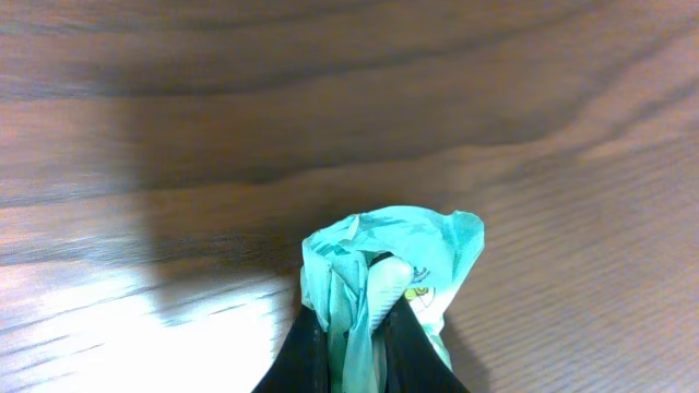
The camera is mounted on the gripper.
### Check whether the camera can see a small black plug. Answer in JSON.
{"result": false}

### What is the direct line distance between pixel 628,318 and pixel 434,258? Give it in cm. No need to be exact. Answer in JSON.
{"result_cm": 14}

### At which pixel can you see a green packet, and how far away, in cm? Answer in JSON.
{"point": [415, 235], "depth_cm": 10}

